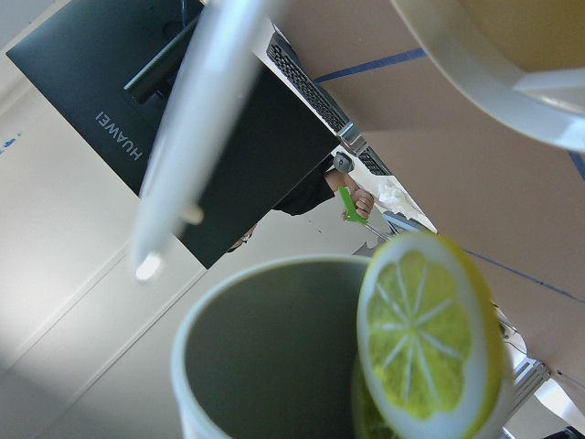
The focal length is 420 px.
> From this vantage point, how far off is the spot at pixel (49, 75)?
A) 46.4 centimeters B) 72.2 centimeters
B
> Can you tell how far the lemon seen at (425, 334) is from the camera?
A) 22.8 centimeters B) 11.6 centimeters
B
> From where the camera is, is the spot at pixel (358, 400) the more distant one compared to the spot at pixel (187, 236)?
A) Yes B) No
B
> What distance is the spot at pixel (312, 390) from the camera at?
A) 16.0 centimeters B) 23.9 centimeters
A
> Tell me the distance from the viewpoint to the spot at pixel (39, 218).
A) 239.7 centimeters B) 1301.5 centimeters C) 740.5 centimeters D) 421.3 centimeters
A
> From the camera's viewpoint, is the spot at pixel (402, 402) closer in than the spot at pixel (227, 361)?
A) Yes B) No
A
